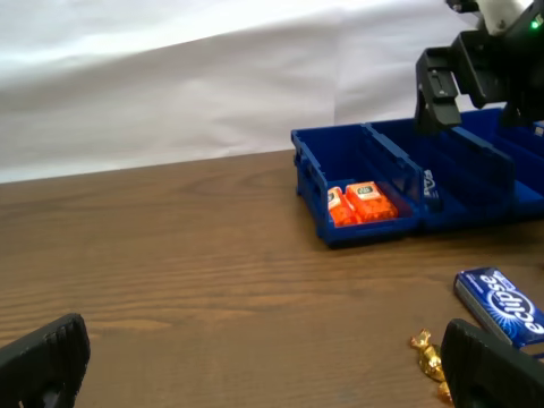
> Am I, at my fingertips, closer than 20 centimetres to the blue tray at (500,162)? Yes or no?
No
> Am I, at my fingertips, closer than 44 centimetres to the orange box at (374,207)? Yes or no?
Yes
